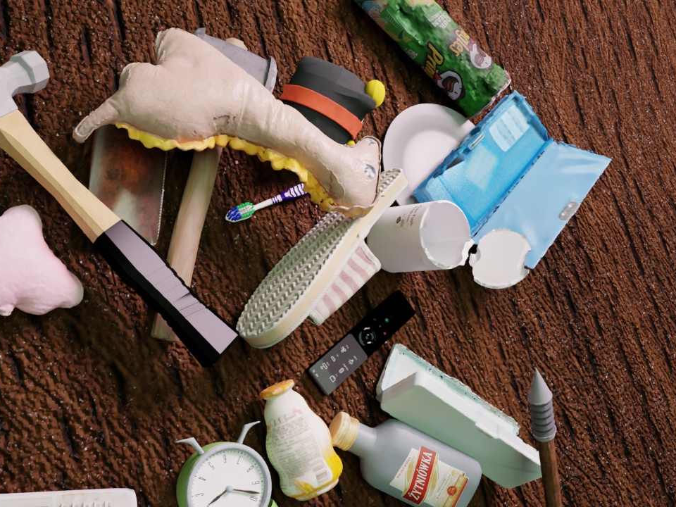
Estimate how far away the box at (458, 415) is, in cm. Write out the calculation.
Opposite edges: (382, 372), (541, 474)
Actual size across the view ≈ 21.1 cm
Size in pixels = √((541 - 382)² + (474 - 372)²) = 189 px
Focal length ≈ 650 px
Distance from the camera = focal length × actual size / size in pixels = 650 × 21.1 / 189 = 72.6 cm
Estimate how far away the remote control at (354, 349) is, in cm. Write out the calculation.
Opposite edges: (315, 384), (407, 300)
Actual size across the view ≈ 13.7 cm
Size in pixels = √((407 - 315)² + (384 - 300)²) = 125 px
Distance from the camera = focal length × actual size / size in pixels = 650 × 13.7 / 125 = 71.2 cm
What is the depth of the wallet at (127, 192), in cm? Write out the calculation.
Opposite edges: (99, 128), (155, 244)
Actual size across the view ≈ 12.5 cm
Size in pixels = √((155 - 99)² + (244 - 128)²) = 129 px
Distance from the camera = focal length × actual size / size in pixels = 650 × 12.5 / 129 = 63.0 cm
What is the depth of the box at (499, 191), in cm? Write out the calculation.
Opposite edges: (546, 130), (471, 234)
Actual size across the view ≈ 16.2 cm
Size in pixels = √((546 - 471)² + (234 - 130)²) = 128 px
Distance from the camera = focal length × actual size / size in pixels = 650 × 16.2 / 128 = 82.3 cm
